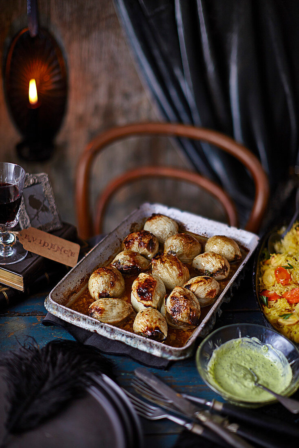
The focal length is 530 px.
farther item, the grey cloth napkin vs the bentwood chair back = The bentwood chair back.
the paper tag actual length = 11.6cm.
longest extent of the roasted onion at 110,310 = 6.6cm.
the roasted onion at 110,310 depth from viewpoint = 78.3cm.
